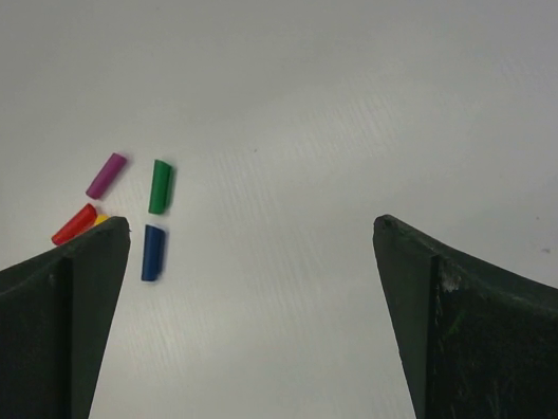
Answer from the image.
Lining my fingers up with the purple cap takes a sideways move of 10.9 centimetres left.
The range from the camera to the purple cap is 33.1 centimetres.
